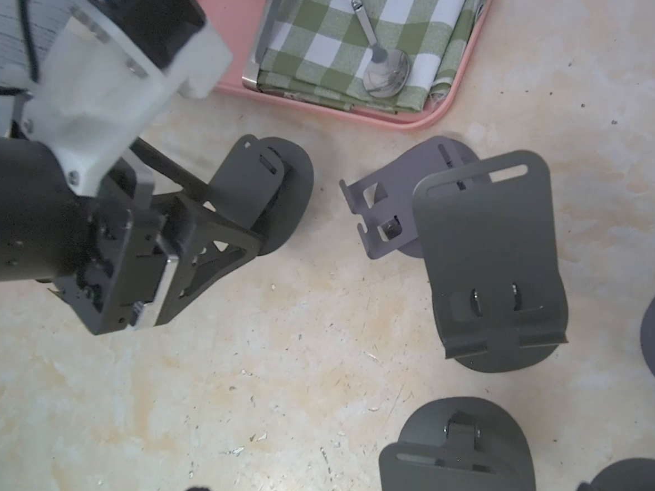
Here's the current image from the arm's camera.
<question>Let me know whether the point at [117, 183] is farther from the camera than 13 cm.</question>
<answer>Yes</answer>
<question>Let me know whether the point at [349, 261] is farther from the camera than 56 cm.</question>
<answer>No</answer>
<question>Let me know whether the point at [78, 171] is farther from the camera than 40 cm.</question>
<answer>No</answer>
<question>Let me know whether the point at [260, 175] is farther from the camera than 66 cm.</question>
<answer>No</answer>
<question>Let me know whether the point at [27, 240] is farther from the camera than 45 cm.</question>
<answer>No</answer>
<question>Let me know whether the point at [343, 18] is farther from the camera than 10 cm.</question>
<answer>Yes</answer>
